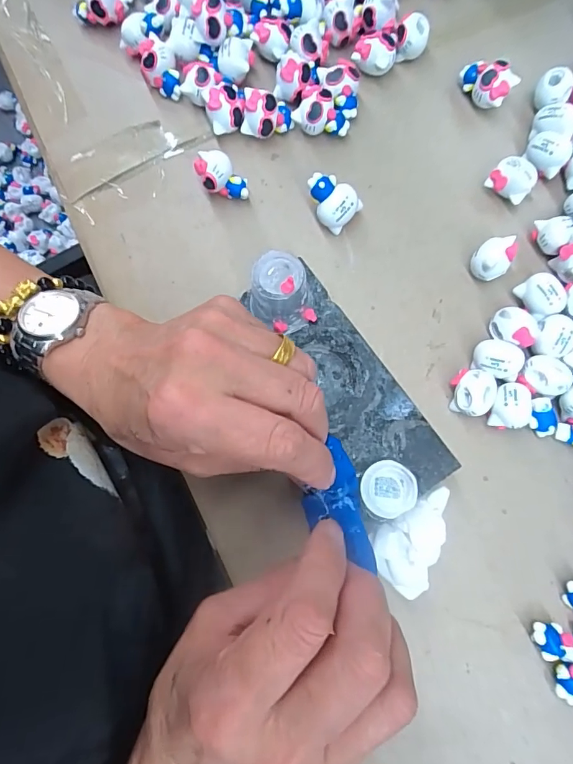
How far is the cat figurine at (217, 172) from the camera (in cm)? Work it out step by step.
Edges: (202, 151), (241, 200)
True size ≈ 3.9 cm
Size in pixels = √((241 − 202)² + (200 − 151)²) = 63 px
Focal length ≈ 440 px
Depth = focal length × true size / size in pixels = 440 × 3.9 / 63 = 27.2 cm
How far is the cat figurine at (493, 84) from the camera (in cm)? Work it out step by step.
Edges: (458, 82), (520, 82)
True size ≈ 4.0 cm
Size in pixels = 520 − 458 = 62 px
Depth = focal length × true size / size in pixels = 440 × 4.0 / 62 = 28.4 cm
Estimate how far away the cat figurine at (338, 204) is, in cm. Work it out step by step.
Edges: (308, 179), (352, 219)
True size ≈ 3.6 cm
Size in pixels = √((352 − 308)² + (219 − 179)²) = 59 px
Depth = focal length × true size / size in pixels = 440 × 3.6 / 59 = 26.8 cm
